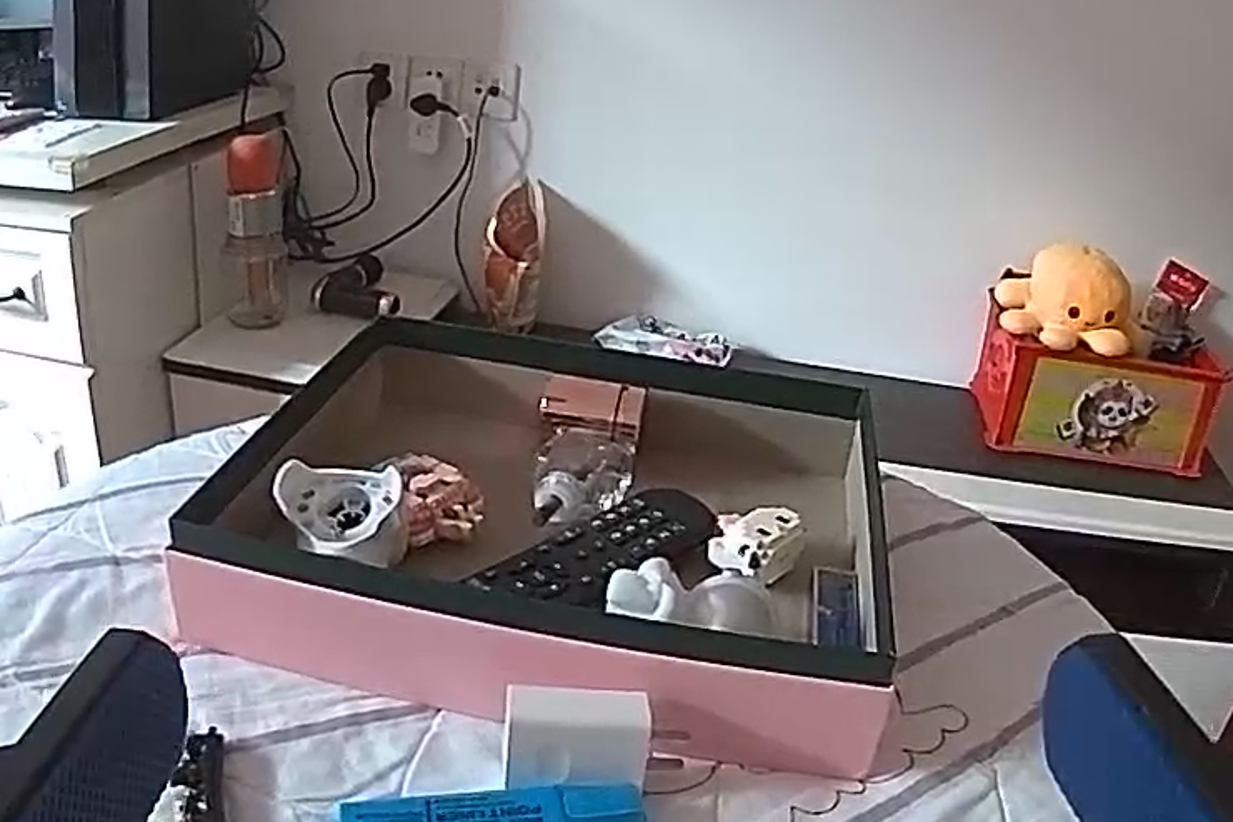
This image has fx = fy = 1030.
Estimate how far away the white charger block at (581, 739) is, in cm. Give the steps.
True size ≈ 4.8 cm
Edges: (506, 735), (649, 743)
Apparent size = √((649 - 506)² + (743 - 735)²) = 143 px
Distance = focal length · true size / apparent size = 1030 · 4.8 / 143 = 34.6 cm
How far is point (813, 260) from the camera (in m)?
1.458
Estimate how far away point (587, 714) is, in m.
0.327
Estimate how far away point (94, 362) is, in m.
1.125
